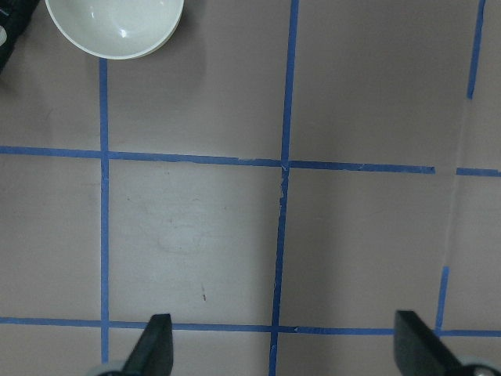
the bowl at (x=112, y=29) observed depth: 45 centimeters.
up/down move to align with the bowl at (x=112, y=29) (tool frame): Up by 22 centimeters.
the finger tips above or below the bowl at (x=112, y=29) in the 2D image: Below.
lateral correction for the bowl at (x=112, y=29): Left by 19 centimeters.
